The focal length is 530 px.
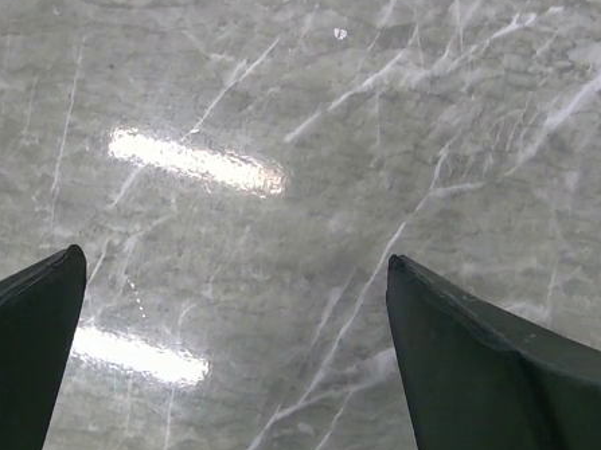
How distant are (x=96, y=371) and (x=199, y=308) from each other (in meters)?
0.067

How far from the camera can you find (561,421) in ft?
0.224

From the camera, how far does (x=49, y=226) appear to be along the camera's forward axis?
0.920 feet

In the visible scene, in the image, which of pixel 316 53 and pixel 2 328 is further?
pixel 316 53

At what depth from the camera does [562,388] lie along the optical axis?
68 mm

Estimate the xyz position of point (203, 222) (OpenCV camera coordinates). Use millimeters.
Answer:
(-53, -2, 285)

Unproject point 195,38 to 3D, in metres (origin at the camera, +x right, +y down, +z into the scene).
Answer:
(-0.059, -0.104, 0.285)

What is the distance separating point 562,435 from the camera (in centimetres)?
6.8

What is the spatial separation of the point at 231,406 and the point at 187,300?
62 millimetres

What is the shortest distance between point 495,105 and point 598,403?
25.9 centimetres

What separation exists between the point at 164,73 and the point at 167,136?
3.6 centimetres

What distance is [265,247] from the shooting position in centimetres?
28.7

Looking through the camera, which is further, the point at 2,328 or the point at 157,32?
the point at 157,32

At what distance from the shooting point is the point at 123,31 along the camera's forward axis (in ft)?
0.928

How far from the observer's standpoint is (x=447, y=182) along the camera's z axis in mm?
293

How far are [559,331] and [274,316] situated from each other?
153 millimetres

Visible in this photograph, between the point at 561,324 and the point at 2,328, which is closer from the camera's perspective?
the point at 2,328

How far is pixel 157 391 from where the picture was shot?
0.284 m

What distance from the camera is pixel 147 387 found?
0.283 meters

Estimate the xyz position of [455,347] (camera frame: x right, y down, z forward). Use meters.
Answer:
(0.029, 0.023, 0.102)
